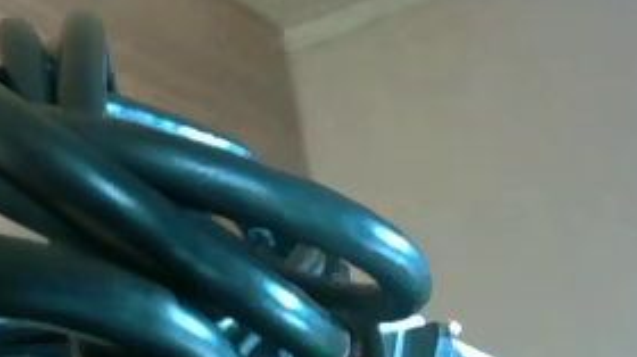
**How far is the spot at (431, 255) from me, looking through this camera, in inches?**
33.4 inches or so.

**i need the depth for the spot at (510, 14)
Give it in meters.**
It's about 0.852 meters away.

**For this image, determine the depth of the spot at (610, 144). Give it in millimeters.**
Roughly 796 millimeters from the viewpoint.

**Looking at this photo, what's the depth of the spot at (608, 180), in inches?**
31.1 inches.

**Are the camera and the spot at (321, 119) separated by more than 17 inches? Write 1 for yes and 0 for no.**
1

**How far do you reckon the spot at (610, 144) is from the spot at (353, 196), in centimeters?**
About 27.4 centimeters.

